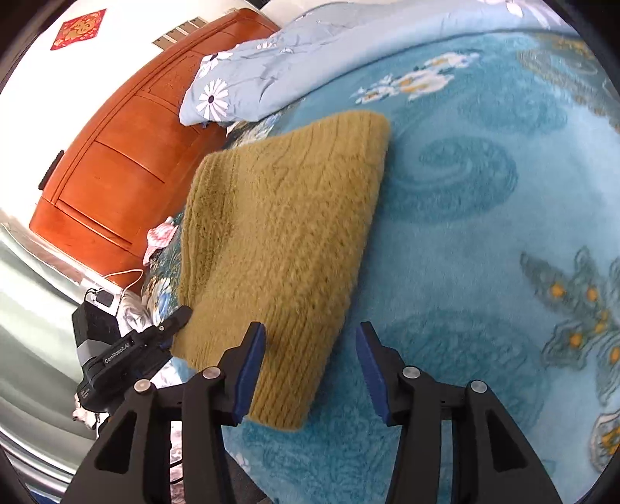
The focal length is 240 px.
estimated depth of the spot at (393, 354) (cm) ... 9
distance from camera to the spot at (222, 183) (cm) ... 24
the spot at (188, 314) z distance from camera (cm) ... 22
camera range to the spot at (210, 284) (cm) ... 22
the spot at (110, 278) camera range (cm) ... 63
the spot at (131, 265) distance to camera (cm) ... 69
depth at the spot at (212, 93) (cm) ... 60
